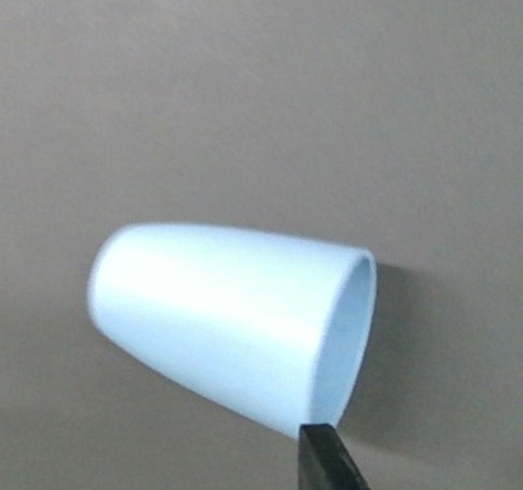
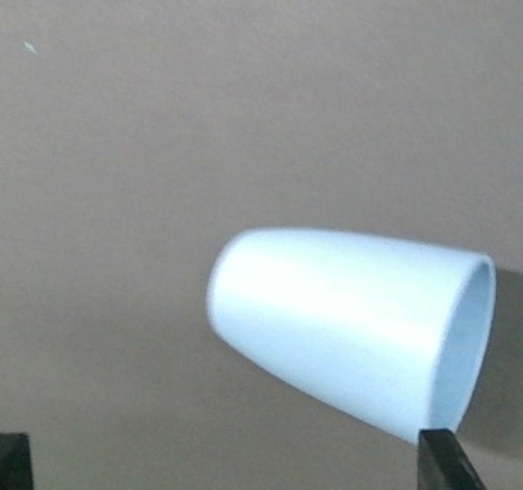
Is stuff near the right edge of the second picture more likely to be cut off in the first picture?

No.

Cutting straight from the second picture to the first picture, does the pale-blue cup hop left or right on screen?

Left.

